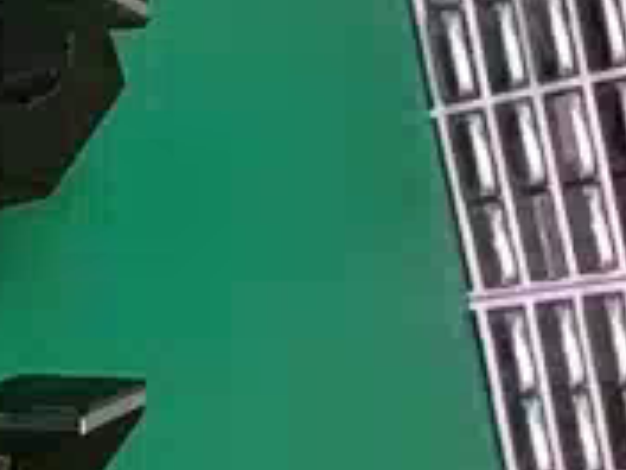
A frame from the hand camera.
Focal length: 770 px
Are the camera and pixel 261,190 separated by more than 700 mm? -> nope
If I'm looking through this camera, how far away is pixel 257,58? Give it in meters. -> approx. 0.422 m
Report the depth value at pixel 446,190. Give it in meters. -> approx. 0.650 m
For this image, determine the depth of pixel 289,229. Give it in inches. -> approx. 16.6 in
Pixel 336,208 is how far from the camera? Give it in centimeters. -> approx. 47.1 cm
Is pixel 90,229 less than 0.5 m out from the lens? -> yep
